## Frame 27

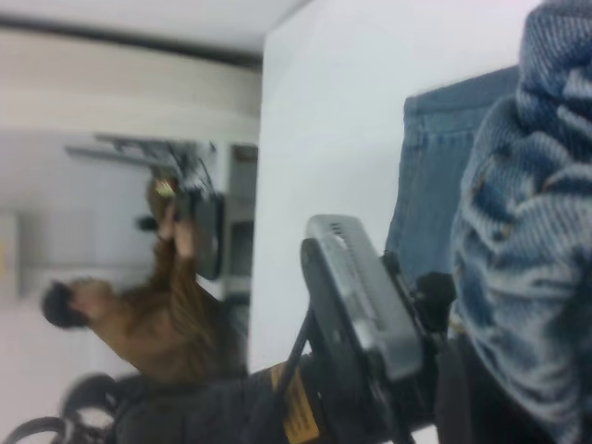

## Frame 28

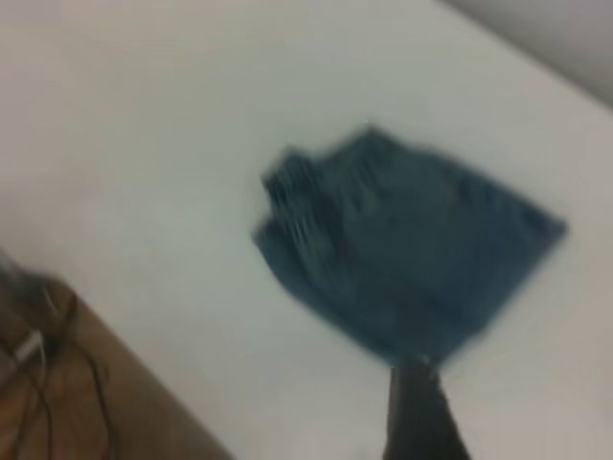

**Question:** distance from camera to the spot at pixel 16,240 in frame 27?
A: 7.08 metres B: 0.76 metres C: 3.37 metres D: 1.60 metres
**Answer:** C: 3.37 metres

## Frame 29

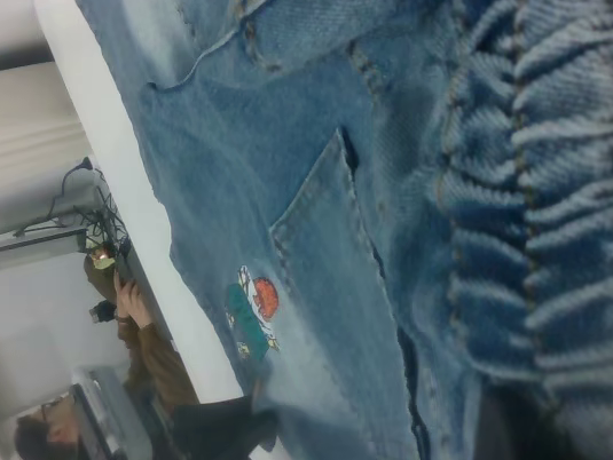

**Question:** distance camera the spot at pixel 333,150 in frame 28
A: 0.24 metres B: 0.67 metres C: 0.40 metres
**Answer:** B: 0.67 metres

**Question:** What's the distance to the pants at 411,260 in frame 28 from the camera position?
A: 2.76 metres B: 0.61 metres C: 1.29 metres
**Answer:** B: 0.61 metres

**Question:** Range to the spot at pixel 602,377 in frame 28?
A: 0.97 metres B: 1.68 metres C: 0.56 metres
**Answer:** C: 0.56 metres

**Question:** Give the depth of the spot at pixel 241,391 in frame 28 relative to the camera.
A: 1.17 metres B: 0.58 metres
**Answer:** B: 0.58 metres

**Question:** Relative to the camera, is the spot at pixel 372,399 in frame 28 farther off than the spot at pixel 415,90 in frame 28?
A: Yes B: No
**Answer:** B: No

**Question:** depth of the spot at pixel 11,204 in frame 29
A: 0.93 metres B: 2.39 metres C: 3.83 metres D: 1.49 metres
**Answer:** B: 2.39 metres

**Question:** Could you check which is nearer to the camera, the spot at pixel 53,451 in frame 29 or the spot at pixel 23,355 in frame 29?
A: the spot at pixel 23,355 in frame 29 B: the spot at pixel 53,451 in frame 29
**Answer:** B: the spot at pixel 53,451 in frame 29

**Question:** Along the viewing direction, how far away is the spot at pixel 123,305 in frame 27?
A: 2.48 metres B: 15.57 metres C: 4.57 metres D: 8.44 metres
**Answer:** A: 2.48 metres

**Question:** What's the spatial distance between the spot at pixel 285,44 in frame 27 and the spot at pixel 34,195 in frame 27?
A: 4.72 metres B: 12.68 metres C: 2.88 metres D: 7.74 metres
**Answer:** C: 2.88 metres

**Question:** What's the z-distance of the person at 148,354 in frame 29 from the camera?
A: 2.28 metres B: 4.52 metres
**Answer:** A: 2.28 metres

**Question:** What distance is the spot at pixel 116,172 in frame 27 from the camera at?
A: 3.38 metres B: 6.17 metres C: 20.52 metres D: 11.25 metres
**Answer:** A: 3.38 metres

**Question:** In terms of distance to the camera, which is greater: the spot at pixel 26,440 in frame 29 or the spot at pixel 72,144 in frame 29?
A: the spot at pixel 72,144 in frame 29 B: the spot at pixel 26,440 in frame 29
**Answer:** B: the spot at pixel 26,440 in frame 29

